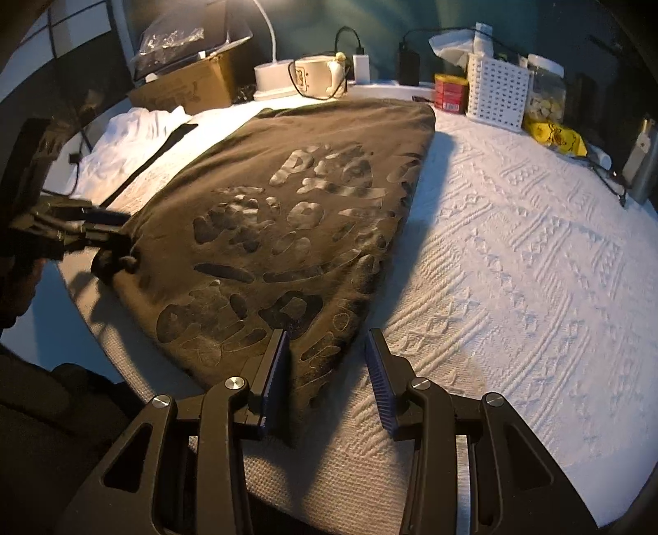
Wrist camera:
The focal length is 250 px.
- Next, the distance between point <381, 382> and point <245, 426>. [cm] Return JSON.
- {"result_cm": 5.0}
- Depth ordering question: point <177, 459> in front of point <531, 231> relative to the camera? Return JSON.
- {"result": true}
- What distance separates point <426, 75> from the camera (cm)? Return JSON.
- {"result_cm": 35.0}
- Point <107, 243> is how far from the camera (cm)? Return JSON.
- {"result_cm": 15.0}
